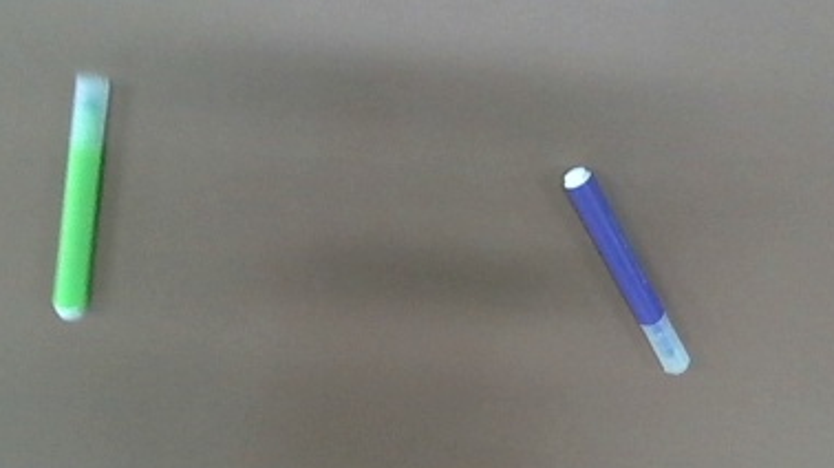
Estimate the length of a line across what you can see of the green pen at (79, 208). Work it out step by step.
Real size ~ 13.6 cm
Edges: (68, 319), (94, 73)
Size in pixels = sqrt((94 - 68)**2 + (319 - 73)**2) = 247 px
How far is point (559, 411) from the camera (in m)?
0.50
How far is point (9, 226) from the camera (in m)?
0.45
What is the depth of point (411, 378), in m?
0.49
